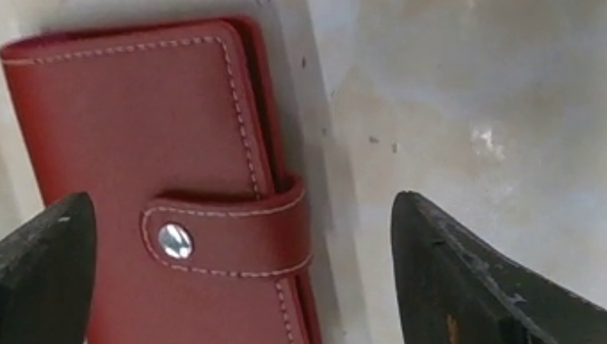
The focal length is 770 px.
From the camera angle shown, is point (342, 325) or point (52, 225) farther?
point (342, 325)

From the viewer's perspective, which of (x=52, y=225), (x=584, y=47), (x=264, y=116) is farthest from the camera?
(x=264, y=116)

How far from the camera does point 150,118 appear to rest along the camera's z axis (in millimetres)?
190

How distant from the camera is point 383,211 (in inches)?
7.72

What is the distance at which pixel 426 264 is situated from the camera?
0.12 meters

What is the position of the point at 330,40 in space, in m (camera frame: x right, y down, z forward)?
(0.006, -0.031, 0.181)

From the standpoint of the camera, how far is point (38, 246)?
0.354 feet

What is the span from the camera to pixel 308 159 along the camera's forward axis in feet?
0.65

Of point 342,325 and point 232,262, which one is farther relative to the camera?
point 342,325

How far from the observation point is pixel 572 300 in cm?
9.6

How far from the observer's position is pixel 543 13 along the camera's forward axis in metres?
0.16

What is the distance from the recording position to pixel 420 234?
0.12 meters

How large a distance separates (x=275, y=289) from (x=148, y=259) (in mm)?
36

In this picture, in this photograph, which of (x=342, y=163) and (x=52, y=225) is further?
(x=342, y=163)

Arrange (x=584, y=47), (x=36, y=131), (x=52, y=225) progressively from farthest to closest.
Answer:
(x=36, y=131) > (x=584, y=47) > (x=52, y=225)

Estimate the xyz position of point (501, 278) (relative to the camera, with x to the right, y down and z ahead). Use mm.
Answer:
(25, 13, 101)

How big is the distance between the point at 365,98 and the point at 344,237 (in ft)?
0.13

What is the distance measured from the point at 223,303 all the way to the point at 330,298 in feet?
0.10

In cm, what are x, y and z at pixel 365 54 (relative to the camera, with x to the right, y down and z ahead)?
(1.4, -2.8, 17.9)

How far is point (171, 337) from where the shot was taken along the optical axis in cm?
21.7

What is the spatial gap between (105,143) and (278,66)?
1.95 inches

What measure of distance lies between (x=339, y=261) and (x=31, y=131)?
0.296 ft

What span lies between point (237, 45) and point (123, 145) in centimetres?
4.5
